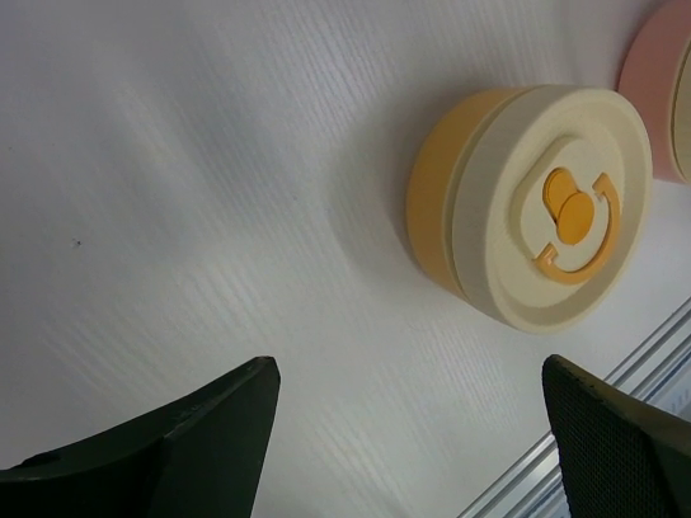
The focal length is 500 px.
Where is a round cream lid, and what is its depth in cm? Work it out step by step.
Position in the image: (553, 196)
Endpoints: (512, 325), (586, 89)
Size in pixels = sqrt((586 - 512)^2 + (325 - 89)^2) = 247 px
Actual size: about 10.6 cm
Distance from the camera = focal length * actual size / size in pixels = 500 * 10.6 / 247 = 21.5 cm
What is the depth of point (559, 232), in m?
0.225
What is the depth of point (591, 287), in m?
0.259
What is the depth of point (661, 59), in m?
0.279
